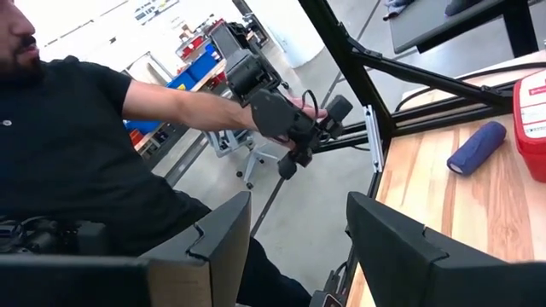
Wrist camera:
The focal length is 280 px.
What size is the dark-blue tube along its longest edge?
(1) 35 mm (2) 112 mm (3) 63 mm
(2)

